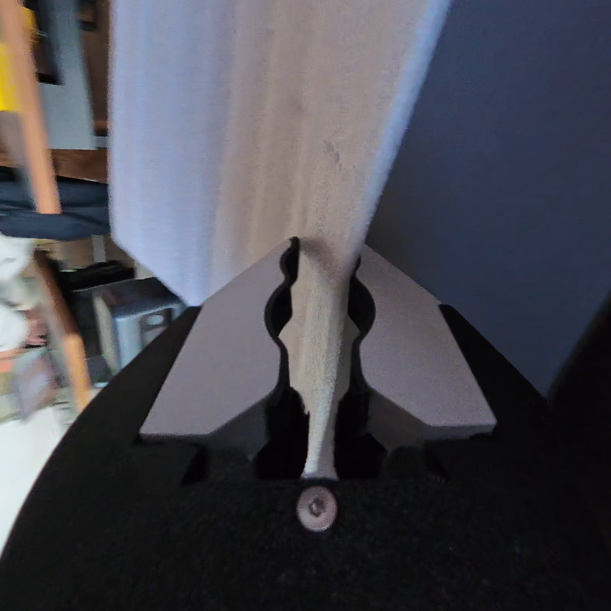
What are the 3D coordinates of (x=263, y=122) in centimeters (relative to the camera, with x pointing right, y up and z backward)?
(-1.8, 8.1, -14.3)

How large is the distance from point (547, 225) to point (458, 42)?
62mm

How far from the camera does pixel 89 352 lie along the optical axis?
1292mm

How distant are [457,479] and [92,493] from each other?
60 millimetres

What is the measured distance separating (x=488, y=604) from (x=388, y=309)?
0.199 feet

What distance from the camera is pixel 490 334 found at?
0.384 ft

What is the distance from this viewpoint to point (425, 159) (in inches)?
4.48

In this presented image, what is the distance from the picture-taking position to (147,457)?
0.065 meters

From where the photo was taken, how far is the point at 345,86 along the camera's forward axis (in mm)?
98

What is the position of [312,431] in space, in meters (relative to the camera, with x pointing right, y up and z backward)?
(0.005, -0.056, -0.162)

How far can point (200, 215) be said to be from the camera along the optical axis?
0.671ft

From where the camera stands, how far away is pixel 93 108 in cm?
233.5

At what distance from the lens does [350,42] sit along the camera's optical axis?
93mm

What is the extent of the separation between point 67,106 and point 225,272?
2.874ft

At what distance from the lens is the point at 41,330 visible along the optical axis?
1.619 metres

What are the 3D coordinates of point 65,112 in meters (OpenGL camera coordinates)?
(-0.549, 0.452, -0.781)

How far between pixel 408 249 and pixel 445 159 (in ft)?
0.118

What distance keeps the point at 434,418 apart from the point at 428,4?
0.089m
